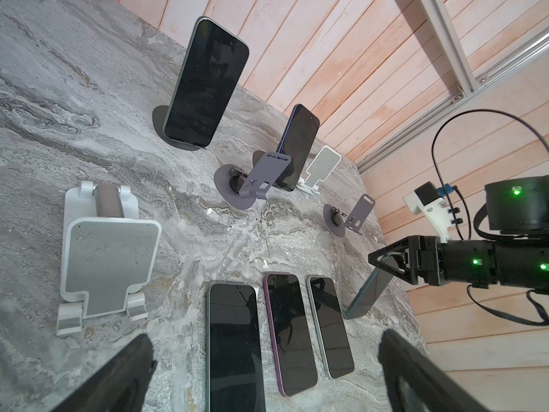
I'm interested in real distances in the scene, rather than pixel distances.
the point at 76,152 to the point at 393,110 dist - 82.8 cm
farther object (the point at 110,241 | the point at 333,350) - the point at 333,350
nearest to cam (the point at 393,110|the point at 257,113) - the point at 257,113
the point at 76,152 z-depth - 25.8 cm
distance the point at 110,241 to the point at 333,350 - 35.5 cm
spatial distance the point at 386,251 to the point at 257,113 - 41.3 cm
